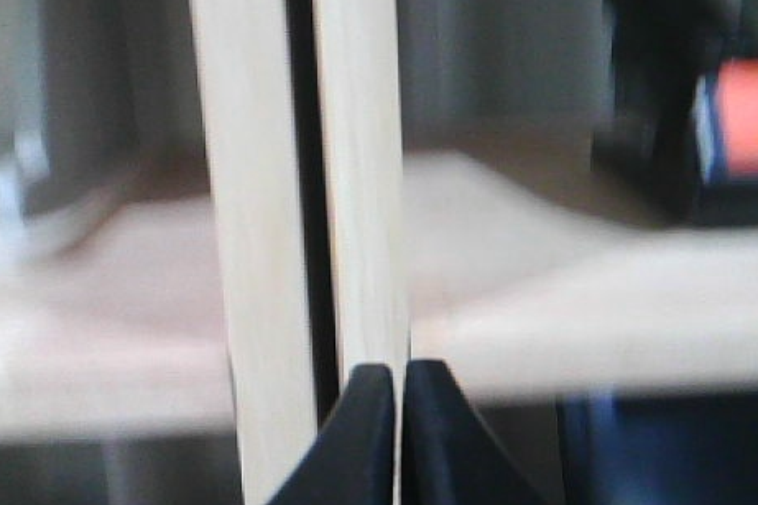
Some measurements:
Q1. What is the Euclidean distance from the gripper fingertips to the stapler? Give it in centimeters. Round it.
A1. 19 centimetres

